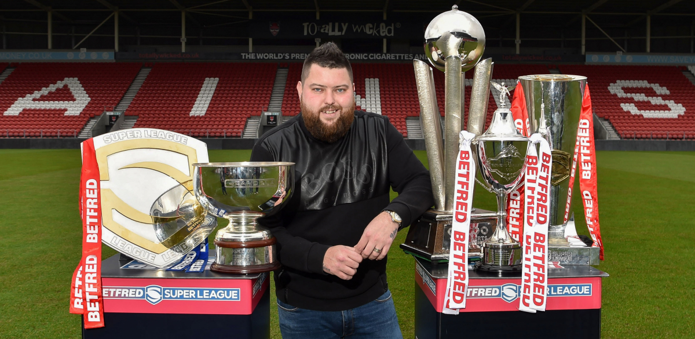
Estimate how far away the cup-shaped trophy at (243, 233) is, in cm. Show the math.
Endpoints: (244, 161), (243, 274)
Actual span: about 30.1 cm
Apparent span = sqrt((244 - 243)^2 + (274 - 161)^2) = 113 px
Focal length: about 520 px
Depth = focal length * actual span / apparent span = 520 * 30.1 / 113 = 138.5 cm
